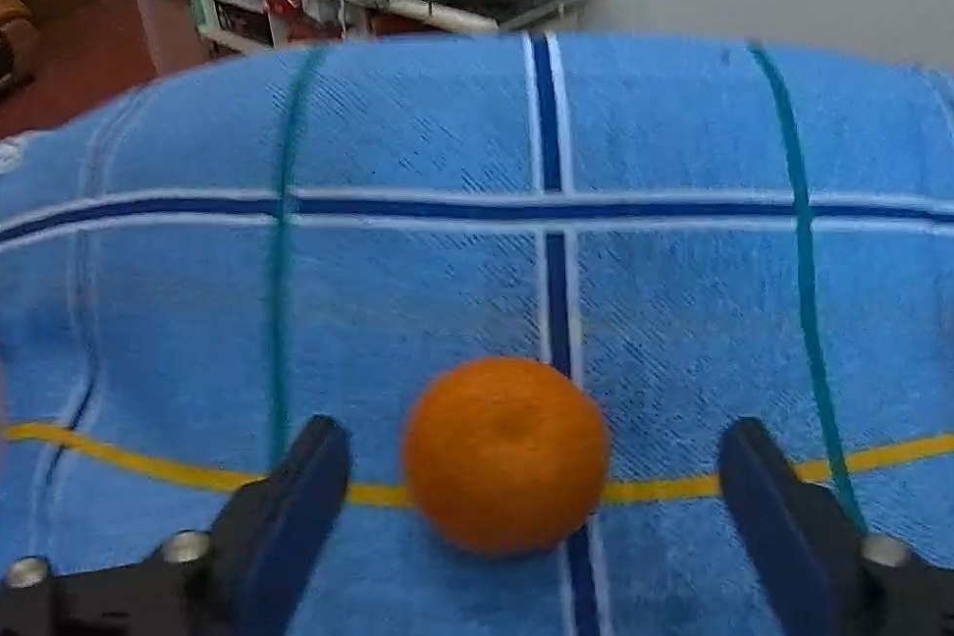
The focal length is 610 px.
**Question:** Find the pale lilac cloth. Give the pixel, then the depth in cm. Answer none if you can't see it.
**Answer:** none

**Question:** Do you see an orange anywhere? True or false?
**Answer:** True.

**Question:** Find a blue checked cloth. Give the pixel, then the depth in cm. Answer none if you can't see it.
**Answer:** (425, 277), 16.1cm

